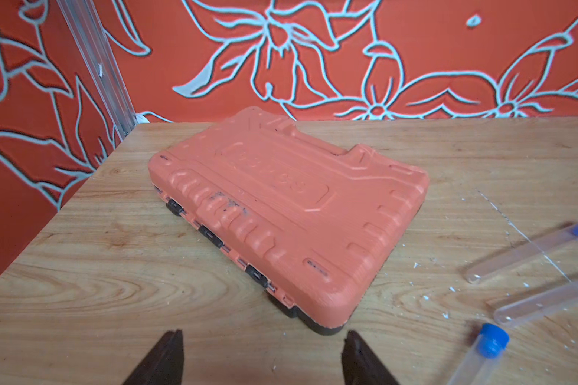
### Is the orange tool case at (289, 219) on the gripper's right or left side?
right

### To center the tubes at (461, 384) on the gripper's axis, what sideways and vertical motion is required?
right by 13.8 cm and down by 9.6 cm

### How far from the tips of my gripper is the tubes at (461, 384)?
about 17.2 cm

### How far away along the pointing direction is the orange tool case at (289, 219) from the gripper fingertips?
about 12.3 cm

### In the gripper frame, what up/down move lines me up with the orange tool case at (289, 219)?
down by 2.1 cm

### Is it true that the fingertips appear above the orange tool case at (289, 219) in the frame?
no

